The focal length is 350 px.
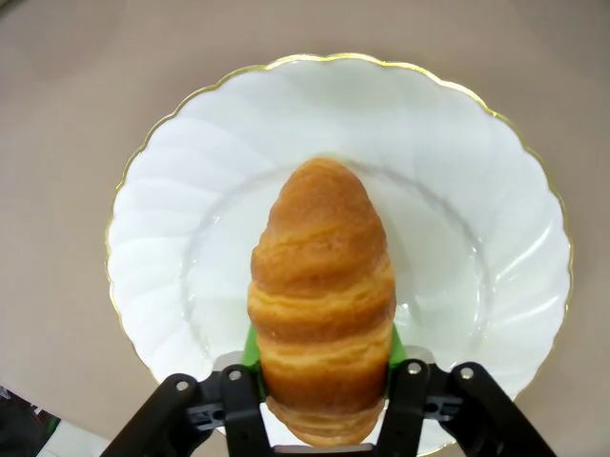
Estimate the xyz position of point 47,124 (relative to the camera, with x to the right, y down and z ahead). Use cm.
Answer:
(-14.0, -6.0, 14.1)

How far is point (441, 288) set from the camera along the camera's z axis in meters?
0.128

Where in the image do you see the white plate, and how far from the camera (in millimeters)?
(477, 170), 106 millimeters

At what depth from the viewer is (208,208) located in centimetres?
13.0

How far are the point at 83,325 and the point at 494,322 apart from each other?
0.243 m

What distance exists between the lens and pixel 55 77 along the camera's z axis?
130 millimetres

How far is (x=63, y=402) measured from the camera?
0.258m

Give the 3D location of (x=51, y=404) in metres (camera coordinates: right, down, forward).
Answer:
(-0.279, 0.185, 0.270)

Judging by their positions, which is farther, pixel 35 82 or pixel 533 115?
pixel 35 82

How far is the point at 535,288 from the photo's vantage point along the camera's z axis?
0.119 metres

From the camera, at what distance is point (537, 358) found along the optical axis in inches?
5.15

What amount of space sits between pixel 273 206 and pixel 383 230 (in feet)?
0.125

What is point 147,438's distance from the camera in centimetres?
7.5

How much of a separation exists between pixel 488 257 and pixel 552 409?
0.485ft

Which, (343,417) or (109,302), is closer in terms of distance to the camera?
(343,417)

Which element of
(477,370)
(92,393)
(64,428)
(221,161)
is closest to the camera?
(477,370)

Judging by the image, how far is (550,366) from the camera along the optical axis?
0.491 ft

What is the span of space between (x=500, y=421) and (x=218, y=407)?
8.2 cm

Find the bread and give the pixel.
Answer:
(322, 295)
